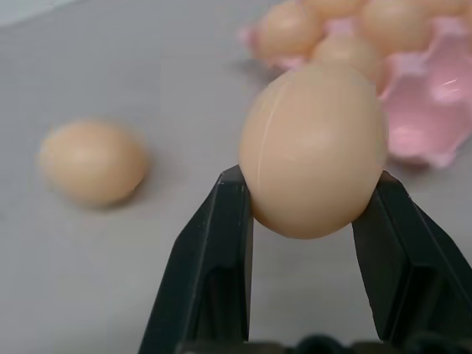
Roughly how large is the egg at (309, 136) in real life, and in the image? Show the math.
True size ~ 4.1 cm
Edge pixels: (291, 71), (337, 230)
Apparent size = sqrt((337 - 291)**2 + (230 - 71)**2) = 166 px
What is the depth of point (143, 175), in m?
0.16
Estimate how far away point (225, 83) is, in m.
0.21
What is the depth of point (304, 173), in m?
0.07
